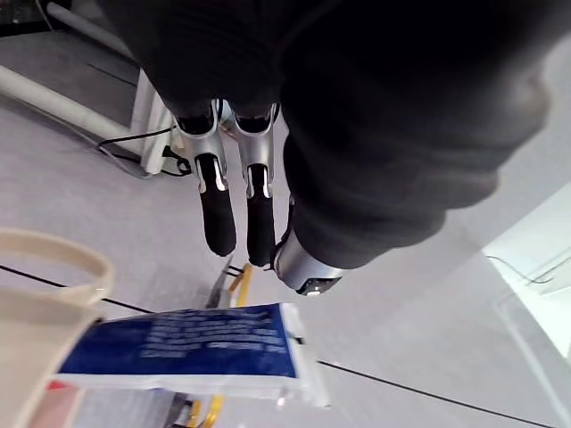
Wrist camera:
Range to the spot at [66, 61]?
33 in
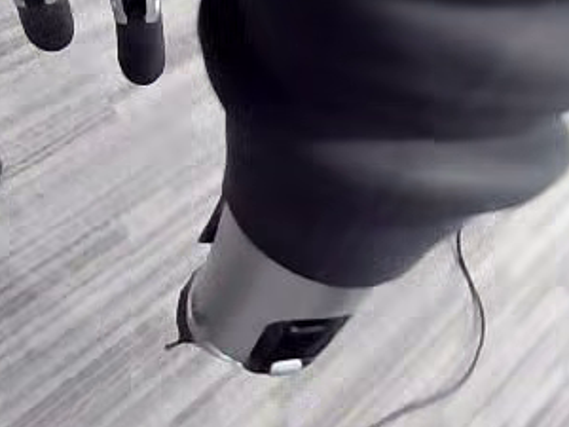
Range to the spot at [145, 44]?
8 in
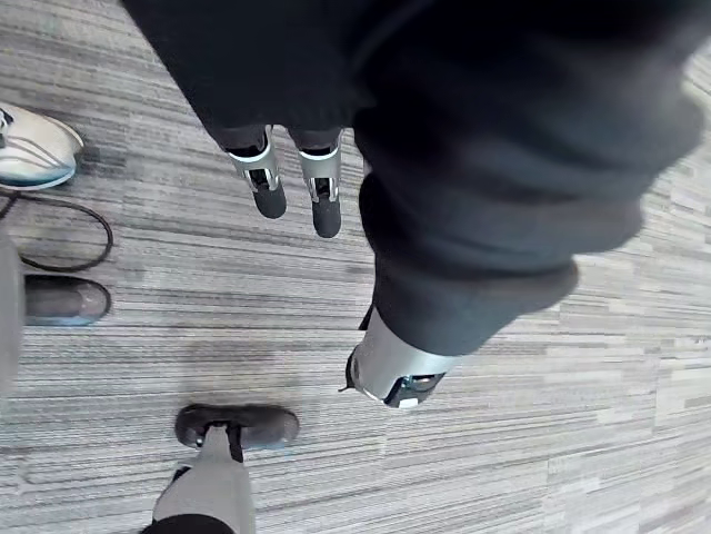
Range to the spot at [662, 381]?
44 in
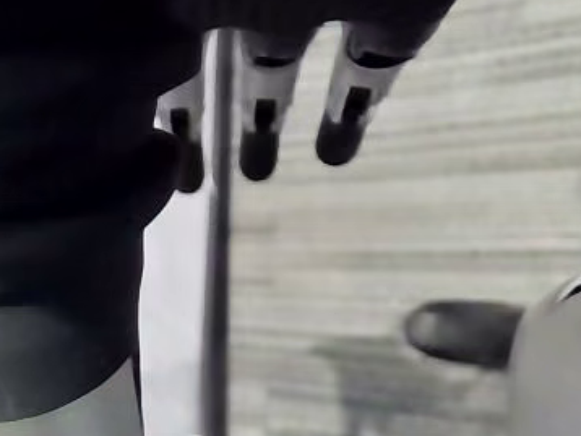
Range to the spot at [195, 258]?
24 in
